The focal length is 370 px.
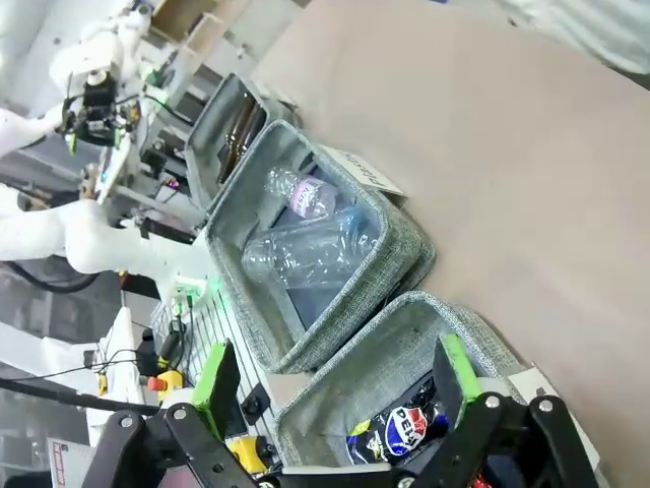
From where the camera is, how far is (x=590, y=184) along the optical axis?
28.7 centimetres

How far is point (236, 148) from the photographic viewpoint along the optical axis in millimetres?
677

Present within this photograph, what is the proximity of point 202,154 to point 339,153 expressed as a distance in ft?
1.562

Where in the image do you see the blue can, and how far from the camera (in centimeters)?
(401, 429), 29.3 centimeters

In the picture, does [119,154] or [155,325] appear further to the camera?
[119,154]

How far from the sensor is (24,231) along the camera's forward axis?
601 millimetres

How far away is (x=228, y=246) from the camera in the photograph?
56.1cm

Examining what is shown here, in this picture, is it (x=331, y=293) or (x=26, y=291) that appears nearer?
(x=331, y=293)

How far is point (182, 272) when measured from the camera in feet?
2.932

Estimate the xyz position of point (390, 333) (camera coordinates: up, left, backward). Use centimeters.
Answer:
(-7.7, -6.0, -33.3)

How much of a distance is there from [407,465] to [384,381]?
9.1 centimetres

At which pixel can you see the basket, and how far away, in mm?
[350, 381], 367 mm

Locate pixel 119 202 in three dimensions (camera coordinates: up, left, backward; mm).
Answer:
(331, 1426, -2256)

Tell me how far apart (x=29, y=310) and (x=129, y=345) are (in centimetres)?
320.1

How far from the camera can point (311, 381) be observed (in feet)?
1.090

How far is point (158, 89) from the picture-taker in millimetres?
1982

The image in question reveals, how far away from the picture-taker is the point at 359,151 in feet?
1.697

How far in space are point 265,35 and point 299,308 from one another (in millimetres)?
2586

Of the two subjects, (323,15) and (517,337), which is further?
(323,15)
